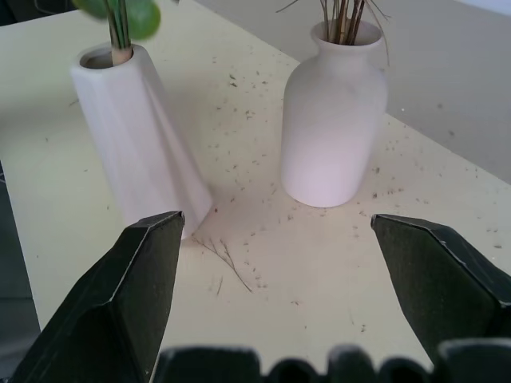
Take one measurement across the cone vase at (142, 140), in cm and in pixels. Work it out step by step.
Actual size ≈ 5.4 cm
Edges: (101, 158), (177, 127)
Size in pixels = √((177 - 101)² + (158 - 127)²) = 82 px
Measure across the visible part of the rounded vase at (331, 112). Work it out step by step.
Actual size ≈ 7.5 cm
Edges: (282, 110), (382, 116)
Size in pixels = √((382 - 282)² + (116 - 110)²) = 100 px
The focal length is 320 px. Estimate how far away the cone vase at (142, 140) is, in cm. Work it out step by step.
Depth = focal length · actual size / size in pixels = 320 · 5.4 / 82 = 21.1 cm
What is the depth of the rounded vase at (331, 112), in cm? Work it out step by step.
Depth = focal length · actual size / size in pixels = 320 · 7.5 / 100 = 24.0 cm
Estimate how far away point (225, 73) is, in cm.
46.0
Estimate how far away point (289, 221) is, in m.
0.286
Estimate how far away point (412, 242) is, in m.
0.082
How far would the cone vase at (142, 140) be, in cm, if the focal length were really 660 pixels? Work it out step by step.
Depth = focal length · actual size / size in pixels = 660 · 5.4 / 82 = 43.5 cm
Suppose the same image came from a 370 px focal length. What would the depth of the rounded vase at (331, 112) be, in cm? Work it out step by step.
Depth = focal length · actual size / size in pixels = 370 · 7.5 / 100 = 27.8 cm
